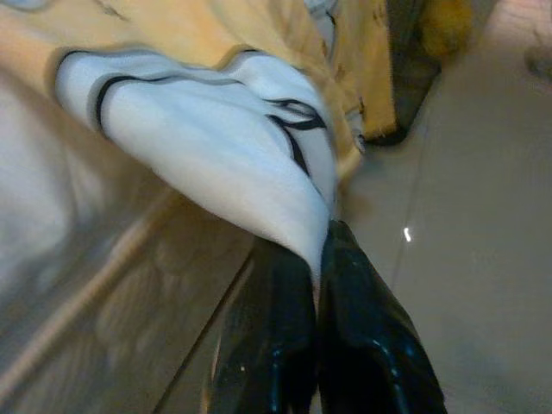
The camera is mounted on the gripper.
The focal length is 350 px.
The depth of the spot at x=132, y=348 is 279 mm.
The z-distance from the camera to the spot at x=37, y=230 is 191 mm.
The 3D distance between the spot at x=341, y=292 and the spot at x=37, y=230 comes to 192 mm.
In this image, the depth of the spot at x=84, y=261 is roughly 213 mm.
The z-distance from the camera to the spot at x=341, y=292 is 65 mm.
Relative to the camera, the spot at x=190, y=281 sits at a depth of 345 mm.
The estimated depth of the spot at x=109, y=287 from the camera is 232 mm.
